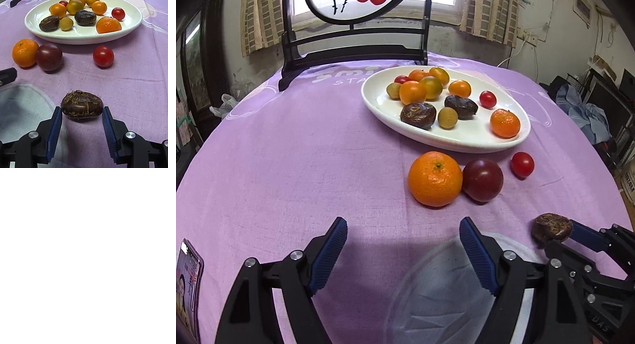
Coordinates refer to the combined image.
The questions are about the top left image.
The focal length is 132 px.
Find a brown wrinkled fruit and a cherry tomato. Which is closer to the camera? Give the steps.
Brown wrinkled fruit: pixel (81, 106), depth ~ 11.9 cm
Cherry tomato: pixel (103, 56), depth ~ 17.5 cm
Compare the depths: 11.9 < 17.5
Answer: brown wrinkled fruit
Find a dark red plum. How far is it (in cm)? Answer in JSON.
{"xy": [49, 57], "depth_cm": 16.7}
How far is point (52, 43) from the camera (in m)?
0.231
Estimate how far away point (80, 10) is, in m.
0.252
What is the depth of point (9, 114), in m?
0.145
